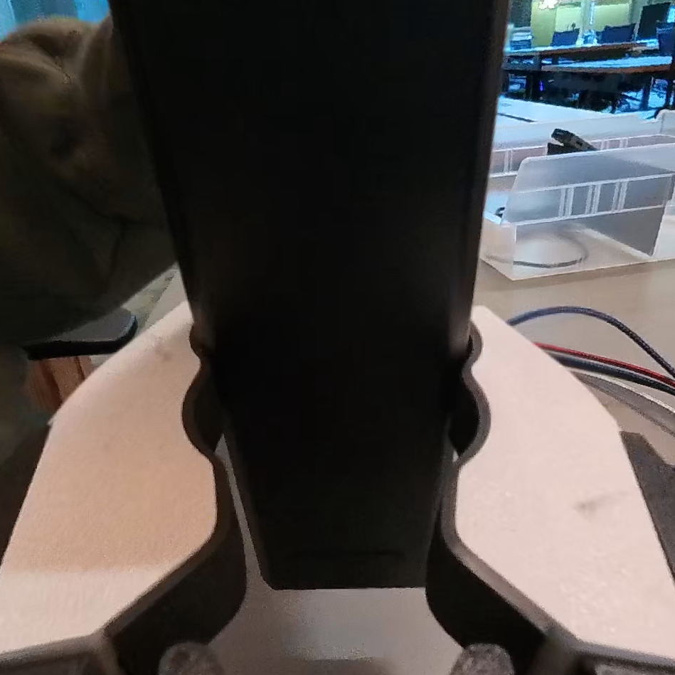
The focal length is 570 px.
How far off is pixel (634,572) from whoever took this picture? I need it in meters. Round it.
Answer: 0.07
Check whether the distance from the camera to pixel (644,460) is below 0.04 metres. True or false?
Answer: false
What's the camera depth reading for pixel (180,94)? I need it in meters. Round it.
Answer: 0.08
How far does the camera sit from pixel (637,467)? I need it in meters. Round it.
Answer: 0.08
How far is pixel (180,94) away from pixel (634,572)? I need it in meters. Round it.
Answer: 0.08
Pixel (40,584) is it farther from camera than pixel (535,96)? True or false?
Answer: false
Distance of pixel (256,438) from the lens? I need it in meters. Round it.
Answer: 0.12
